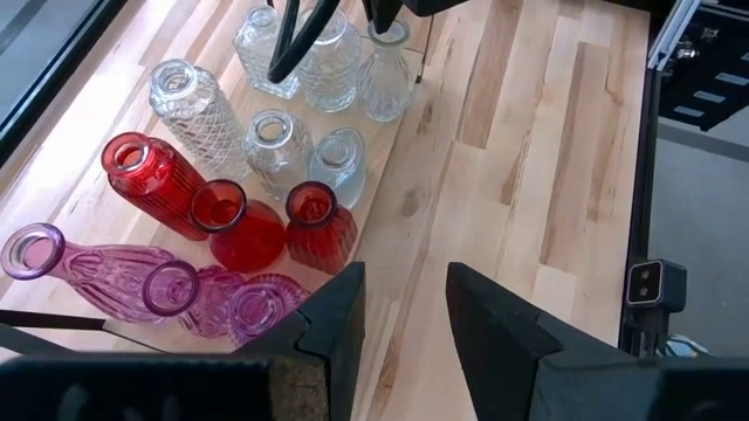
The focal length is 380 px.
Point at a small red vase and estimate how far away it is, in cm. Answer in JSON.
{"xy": [240, 221], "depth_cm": 28.2}
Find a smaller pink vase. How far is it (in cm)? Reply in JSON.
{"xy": [272, 294], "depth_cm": 25.0}
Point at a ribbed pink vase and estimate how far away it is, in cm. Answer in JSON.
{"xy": [189, 292], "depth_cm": 24.9}
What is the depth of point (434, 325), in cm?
39.6
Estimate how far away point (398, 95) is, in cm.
40.3
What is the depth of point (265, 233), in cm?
33.3
